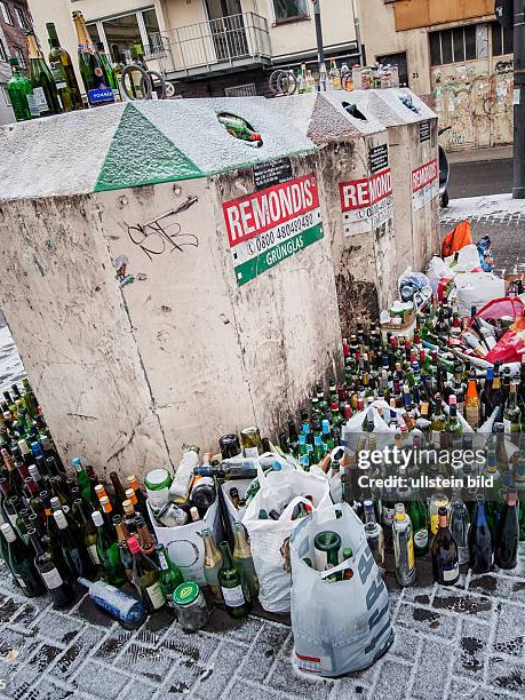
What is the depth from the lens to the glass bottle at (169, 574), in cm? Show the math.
Opposite edges: (157, 545), (171, 602)
Actual size parallel to the image plane: about 33.8 cm
Size in pixels = sqrt((171 - 157)^2 + (602 - 545)^2) = 59 px
Focal length: about 520 px
Distance from the camera = focal length * actual size / size in pixels = 520 * 33.8 / 59 = 297.9 cm
